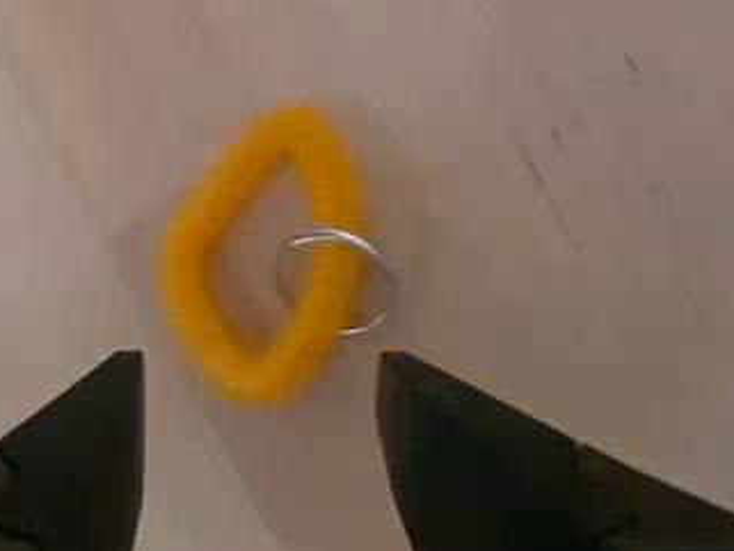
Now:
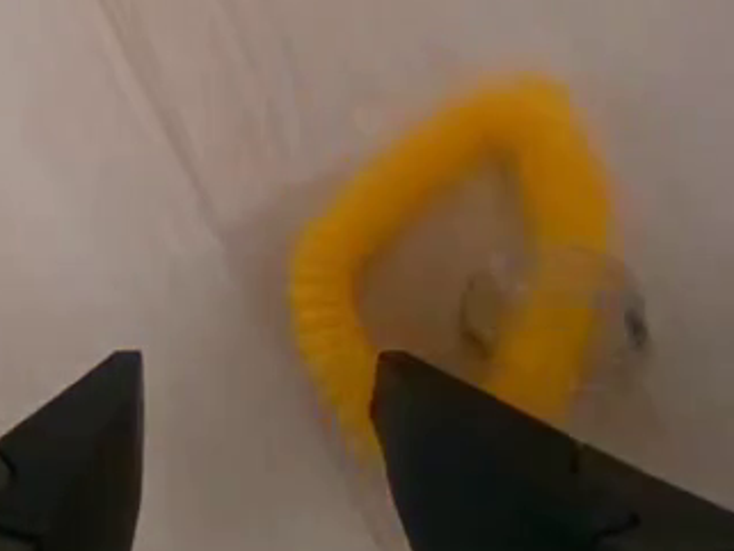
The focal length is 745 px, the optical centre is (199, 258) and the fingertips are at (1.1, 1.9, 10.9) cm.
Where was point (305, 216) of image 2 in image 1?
[164, 222]
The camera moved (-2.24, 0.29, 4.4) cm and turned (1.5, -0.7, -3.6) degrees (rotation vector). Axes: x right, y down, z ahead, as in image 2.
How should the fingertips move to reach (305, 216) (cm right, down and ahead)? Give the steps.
In image 1: (164, 222)
Lens distortion: small
Corrected for the turn = (164, 222) rotated by (-1.5, 0.7, 3.6) degrees = (175, 240)
Shift in x = 175 - 305 = -130 px
Pixels from centre = 175 - 199 = -24 px
Depth = (focal length * move right - pixels from centre * move ahead) / shift = (745 * (-2.24) - (-24) * 4.4) / (-130) = (-1668.8 - (-105.6)) / (-130) = -1563.2 / (-130) = 12.0 cm
Right of the camera = (x - centre x) * depth / focal length = (305 - 199) * 12.0 / 745 = 1.7 cm
Down from the camera = (y - centre y) * depth / focal length = (216 - 258) * 12.0 / 745 = -0.7 cm
Offset = (right, down, depth) - fingertips = (1.7, -0.7, 12.0) - (1.1, 1.9, 10.9) = (0.6, -2.6, 1.1) cm
Between the fingers? no
